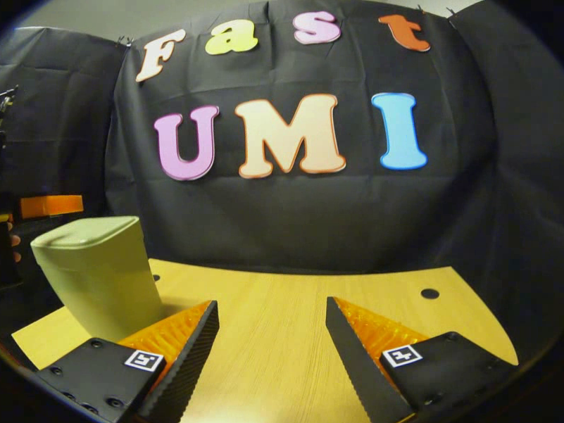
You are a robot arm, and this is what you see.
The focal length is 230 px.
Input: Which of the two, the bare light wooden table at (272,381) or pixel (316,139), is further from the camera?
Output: pixel (316,139)
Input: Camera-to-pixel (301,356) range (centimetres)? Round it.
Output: approx. 34 centimeters
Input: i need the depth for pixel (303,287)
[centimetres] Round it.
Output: approx. 59 centimeters
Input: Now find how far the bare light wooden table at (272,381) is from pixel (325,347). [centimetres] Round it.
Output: approx. 13 centimeters
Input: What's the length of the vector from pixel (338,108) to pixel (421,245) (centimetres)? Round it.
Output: approx. 58 centimeters
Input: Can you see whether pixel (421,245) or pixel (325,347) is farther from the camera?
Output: pixel (421,245)
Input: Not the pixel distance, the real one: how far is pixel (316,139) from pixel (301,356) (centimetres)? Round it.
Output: approx. 65 centimeters
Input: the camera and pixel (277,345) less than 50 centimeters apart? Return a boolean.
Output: true
